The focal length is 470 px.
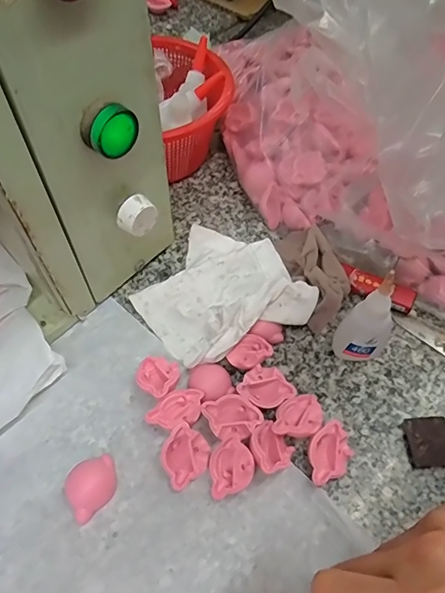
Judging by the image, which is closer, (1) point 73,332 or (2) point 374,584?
(2) point 374,584

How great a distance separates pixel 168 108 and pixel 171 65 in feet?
0.322

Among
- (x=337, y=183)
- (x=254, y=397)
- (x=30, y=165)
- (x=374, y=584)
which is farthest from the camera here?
(x=337, y=183)

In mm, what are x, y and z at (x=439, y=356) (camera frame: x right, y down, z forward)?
(156, 43, 335)

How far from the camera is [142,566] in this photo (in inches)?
10.22

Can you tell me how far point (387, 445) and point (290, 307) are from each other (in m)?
0.110

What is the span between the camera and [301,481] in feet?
0.944

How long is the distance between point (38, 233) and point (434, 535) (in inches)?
9.51

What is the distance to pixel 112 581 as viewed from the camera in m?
0.256

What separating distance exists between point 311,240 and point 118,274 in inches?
5.83

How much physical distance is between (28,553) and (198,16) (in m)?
0.605

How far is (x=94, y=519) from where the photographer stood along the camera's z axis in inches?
10.76

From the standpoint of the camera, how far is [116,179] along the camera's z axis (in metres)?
0.290

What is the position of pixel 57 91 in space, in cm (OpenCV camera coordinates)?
(-7.8, -9.7, 22.2)

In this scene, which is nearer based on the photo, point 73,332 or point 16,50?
point 16,50

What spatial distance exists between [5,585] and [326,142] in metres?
0.393

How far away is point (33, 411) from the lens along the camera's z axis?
1.014ft

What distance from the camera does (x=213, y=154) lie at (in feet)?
1.492

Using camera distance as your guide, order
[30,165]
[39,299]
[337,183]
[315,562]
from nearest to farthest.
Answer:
[30,165] < [315,562] < [39,299] < [337,183]

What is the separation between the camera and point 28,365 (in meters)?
0.308

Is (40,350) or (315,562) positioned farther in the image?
(40,350)

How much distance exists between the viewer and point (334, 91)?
35.4 cm

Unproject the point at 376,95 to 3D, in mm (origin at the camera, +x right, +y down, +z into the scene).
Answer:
(101, -133, 308)
